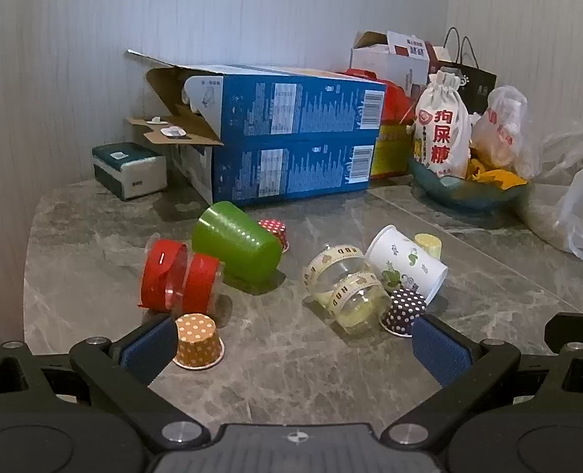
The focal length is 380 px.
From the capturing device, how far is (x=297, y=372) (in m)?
0.30

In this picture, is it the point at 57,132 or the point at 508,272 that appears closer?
the point at 508,272

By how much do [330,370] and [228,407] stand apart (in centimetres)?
9.2

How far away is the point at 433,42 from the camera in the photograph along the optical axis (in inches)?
39.40

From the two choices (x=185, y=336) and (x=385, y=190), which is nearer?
(x=185, y=336)

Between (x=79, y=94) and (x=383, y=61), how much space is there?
647 mm

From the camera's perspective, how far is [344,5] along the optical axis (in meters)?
0.79

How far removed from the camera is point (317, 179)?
0.63m

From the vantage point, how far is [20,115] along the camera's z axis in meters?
0.53

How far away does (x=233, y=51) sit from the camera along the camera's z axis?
707mm

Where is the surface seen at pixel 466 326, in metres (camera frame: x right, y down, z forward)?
(0.183, 0.095, 0.364)

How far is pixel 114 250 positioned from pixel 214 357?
224 millimetres

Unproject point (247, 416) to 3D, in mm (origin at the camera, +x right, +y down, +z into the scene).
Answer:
(-32, 132, 258)

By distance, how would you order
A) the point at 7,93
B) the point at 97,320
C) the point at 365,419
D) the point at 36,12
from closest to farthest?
the point at 365,419, the point at 97,320, the point at 36,12, the point at 7,93

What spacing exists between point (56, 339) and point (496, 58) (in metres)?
1.17

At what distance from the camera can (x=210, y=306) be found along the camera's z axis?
34.2 centimetres

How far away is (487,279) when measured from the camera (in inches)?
17.69
